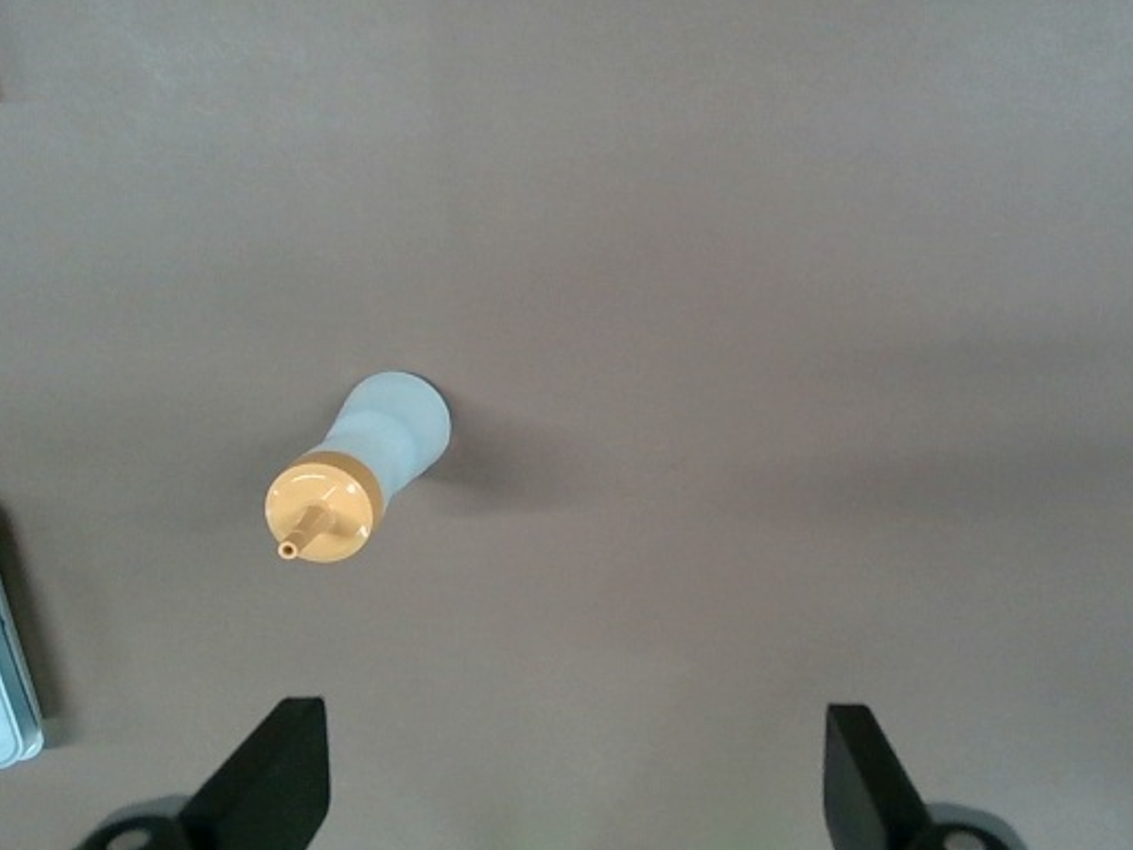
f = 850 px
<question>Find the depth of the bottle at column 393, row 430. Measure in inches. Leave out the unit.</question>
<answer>19.1</answer>
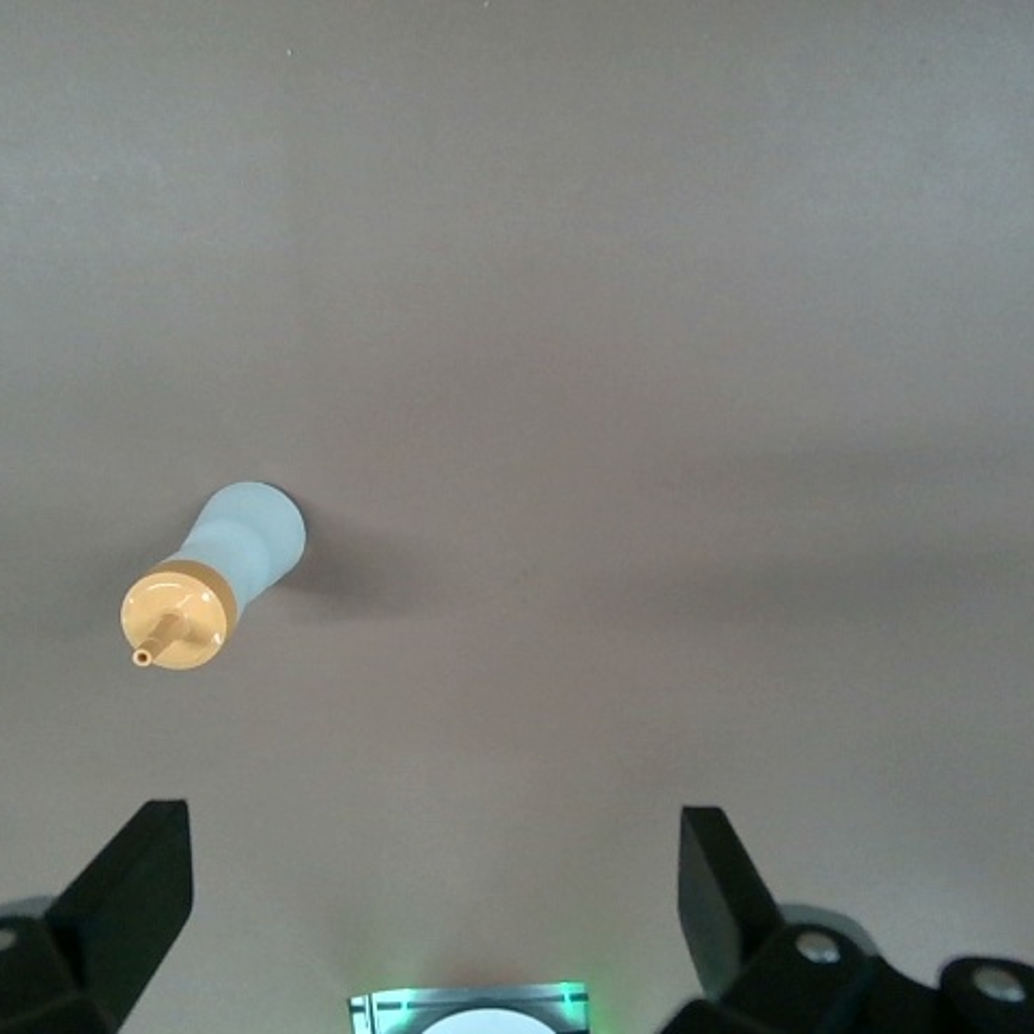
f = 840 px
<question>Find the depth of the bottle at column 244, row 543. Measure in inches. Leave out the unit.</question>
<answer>18.8</answer>
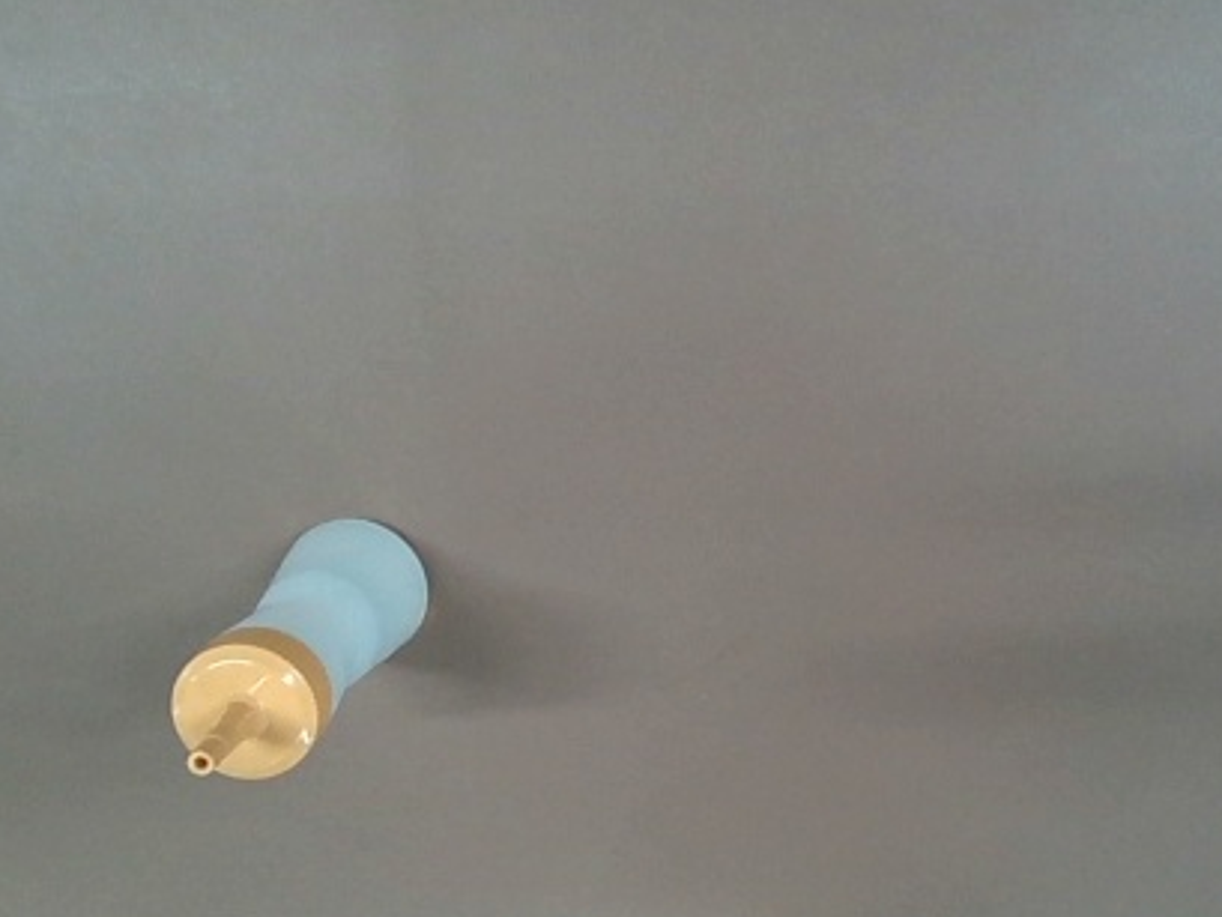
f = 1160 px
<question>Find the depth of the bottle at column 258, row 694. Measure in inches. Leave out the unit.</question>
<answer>16.1</answer>
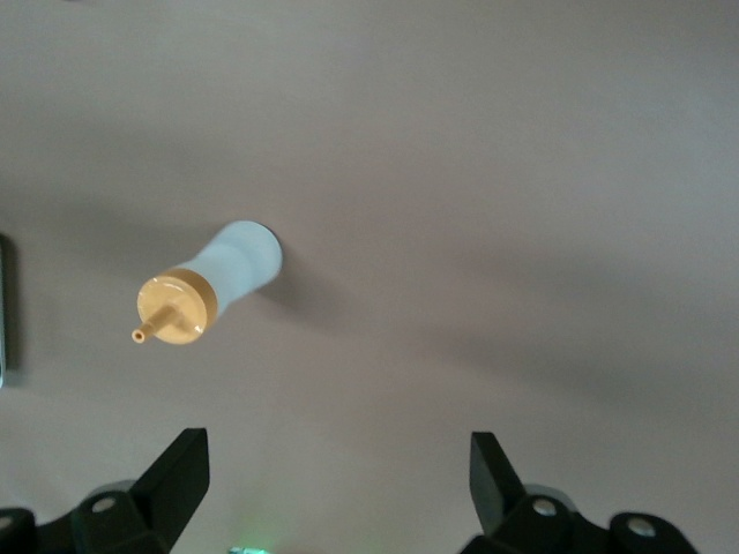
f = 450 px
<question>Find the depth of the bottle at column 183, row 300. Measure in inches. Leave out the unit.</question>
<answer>12.4</answer>
